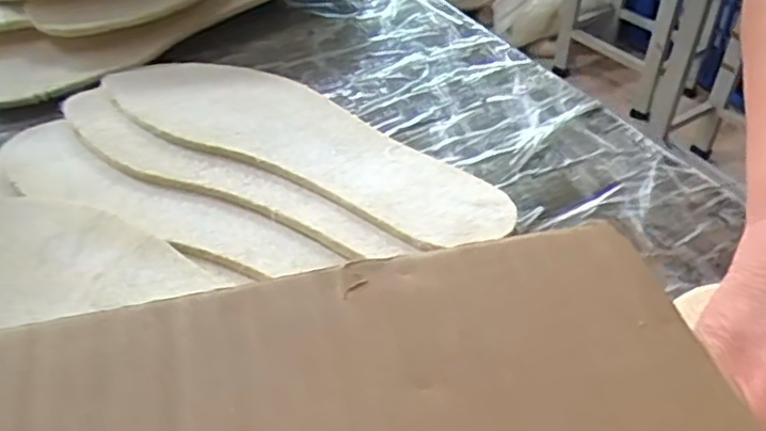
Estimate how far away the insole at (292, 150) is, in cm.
38.3
